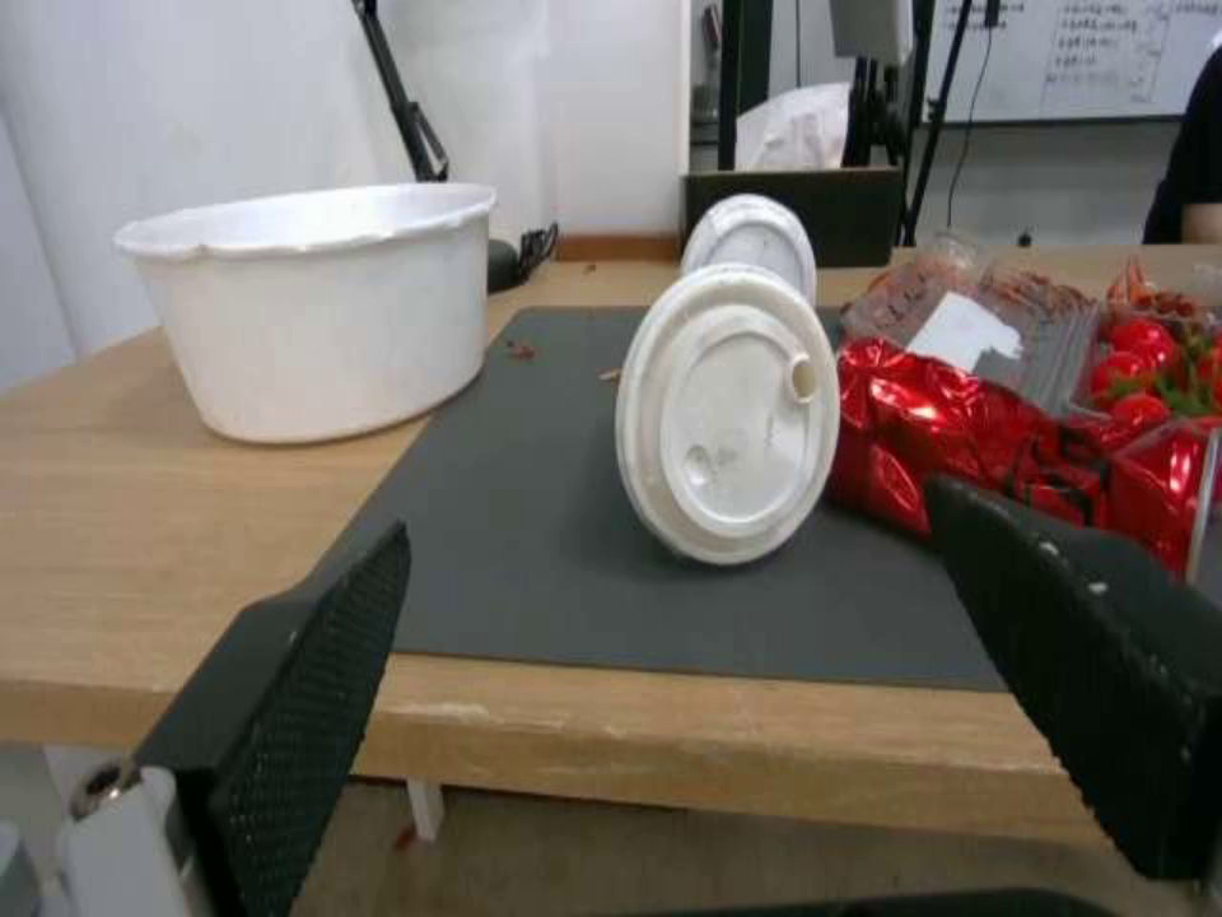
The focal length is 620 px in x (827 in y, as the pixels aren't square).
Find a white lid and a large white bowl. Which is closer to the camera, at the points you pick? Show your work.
White lid: pixel (727, 409), depth ≈ 23.0 cm
Large white bowl: pixel (325, 313), depth ≈ 33.5 cm
Depths: 23.0 < 33.5
Answer: white lid
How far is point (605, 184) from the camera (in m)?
0.751
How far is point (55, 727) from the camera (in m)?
0.233
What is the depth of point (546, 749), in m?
0.198
